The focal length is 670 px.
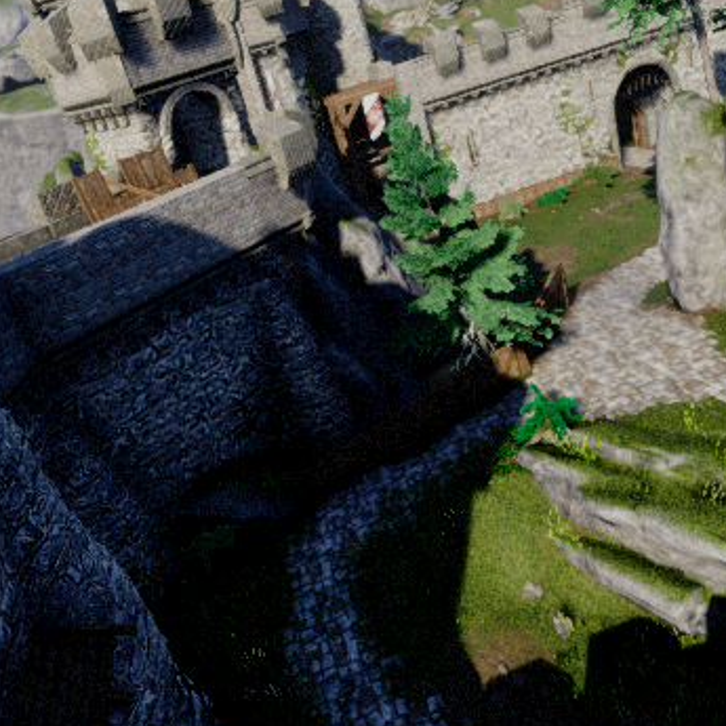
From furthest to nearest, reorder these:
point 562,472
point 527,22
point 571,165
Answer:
1. point 571,165
2. point 527,22
3. point 562,472

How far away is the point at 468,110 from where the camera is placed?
4039 centimetres

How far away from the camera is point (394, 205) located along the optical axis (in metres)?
21.7

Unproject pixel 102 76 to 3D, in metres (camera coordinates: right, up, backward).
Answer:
(-9.19, 10.10, -21.80)

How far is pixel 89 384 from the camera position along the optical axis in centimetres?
1973

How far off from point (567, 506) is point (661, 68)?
36547mm

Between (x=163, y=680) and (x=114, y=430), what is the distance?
8.10m

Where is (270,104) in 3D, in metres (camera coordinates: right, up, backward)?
(-5.64, 15.91, -38.80)

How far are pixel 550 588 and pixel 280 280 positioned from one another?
12766 millimetres

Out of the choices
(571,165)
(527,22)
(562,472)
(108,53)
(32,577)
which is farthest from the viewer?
(571,165)

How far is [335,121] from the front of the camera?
41140 mm

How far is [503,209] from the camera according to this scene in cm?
4174

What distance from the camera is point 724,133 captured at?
21808mm

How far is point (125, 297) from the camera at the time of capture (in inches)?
764

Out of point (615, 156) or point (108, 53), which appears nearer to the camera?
point (108, 53)

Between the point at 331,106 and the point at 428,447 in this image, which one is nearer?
the point at 428,447

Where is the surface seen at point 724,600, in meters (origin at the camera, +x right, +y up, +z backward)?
(7.25, -4.58, -15.23)

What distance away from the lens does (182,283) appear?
2060 centimetres

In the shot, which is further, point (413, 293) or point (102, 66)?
point (413, 293)

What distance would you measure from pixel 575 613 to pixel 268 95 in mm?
32380

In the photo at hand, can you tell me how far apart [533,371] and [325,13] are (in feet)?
98.5

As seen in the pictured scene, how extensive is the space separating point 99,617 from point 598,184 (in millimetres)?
39427

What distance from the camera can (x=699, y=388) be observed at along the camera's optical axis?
63.1 feet
